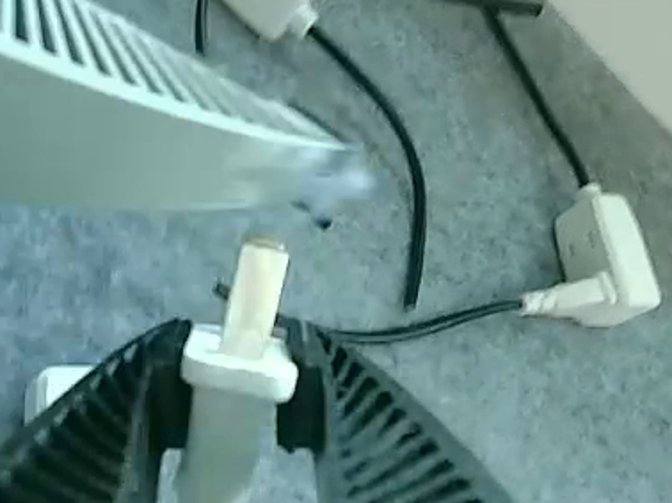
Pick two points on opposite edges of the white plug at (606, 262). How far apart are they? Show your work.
Real span ≈ 5.2 cm
Edge pixels: (581, 323), (630, 208)
Span in pixels = √((630 − 581)² + (323 − 208)²) = 125 px
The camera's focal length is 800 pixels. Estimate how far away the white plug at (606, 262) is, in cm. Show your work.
Depth = focal length × real span / span in pixels = 800 × 5.2 / 125 = 33.3 cm
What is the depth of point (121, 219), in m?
0.25
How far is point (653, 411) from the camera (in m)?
0.33
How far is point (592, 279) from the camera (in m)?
0.31
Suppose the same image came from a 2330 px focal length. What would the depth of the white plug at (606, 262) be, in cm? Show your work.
Depth = focal length × real span / span in pixels = 2330 × 5.2 / 125 = 96.9 cm
